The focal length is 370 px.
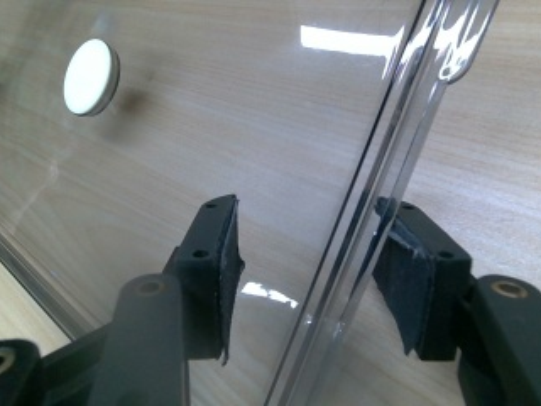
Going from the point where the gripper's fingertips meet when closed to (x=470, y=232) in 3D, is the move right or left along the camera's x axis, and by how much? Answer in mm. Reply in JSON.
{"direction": "right", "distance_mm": 46}

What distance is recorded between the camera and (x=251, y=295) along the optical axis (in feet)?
0.394

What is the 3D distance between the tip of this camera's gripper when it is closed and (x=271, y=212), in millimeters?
14

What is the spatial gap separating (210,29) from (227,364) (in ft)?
0.495

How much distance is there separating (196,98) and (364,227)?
0.358 feet

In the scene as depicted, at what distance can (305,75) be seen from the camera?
5.32 inches

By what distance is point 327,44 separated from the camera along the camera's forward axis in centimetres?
13.5

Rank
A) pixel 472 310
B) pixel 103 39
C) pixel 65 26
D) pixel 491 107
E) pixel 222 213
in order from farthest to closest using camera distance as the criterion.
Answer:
1. pixel 65 26
2. pixel 103 39
3. pixel 491 107
4. pixel 222 213
5. pixel 472 310

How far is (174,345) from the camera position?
54 mm

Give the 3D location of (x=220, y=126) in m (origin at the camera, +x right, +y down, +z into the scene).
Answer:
(-0.021, -0.033, 0.156)

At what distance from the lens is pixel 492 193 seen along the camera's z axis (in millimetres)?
102

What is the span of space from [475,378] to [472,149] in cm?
6.8

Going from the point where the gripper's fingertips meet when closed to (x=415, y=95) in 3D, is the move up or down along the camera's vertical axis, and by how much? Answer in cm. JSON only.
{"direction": "up", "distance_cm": 3.6}

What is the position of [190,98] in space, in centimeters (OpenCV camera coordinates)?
(-3.8, -4.9, 17.2)

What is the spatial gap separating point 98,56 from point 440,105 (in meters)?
0.151

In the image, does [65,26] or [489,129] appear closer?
[489,129]

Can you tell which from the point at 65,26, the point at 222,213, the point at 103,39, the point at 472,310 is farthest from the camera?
the point at 65,26

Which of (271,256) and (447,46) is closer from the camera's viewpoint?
(447,46)

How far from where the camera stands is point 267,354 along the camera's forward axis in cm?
12.1

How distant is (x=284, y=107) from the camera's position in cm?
13.4

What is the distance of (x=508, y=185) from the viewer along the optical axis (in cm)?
10.1

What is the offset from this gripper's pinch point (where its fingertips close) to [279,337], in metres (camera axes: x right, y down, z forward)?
(-0.007, 0.035, 0.000)

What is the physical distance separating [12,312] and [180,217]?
0.108 meters

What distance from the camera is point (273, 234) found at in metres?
0.120

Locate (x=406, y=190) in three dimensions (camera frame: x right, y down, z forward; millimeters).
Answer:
(36, -3, 97)

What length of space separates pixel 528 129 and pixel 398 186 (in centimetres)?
4.4

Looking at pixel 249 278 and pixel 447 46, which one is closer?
pixel 447 46
